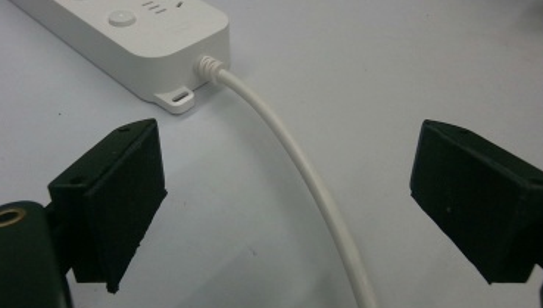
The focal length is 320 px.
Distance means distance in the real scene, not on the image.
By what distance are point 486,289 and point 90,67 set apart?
0.244 m

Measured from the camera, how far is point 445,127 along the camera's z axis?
0.094 metres

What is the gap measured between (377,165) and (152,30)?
14.6cm

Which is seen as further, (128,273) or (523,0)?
(523,0)

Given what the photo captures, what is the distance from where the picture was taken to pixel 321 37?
10.00 inches

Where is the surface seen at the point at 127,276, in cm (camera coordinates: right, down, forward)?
(-5.6, 4.7, 12.2)

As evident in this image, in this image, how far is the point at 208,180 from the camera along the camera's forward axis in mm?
155

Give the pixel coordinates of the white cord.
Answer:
[306,170]

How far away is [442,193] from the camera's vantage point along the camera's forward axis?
0.090 m

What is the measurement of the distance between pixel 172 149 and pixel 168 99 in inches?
1.22

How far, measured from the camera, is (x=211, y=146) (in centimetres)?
16.9

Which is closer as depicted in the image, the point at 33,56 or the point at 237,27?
the point at 33,56

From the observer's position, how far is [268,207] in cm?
14.9

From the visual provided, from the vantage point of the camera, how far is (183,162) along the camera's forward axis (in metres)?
0.161

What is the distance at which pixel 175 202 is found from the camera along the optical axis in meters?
0.145

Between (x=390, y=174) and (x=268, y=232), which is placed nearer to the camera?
(x=268, y=232)

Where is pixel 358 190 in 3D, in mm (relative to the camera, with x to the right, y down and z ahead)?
(43, 18, 161)
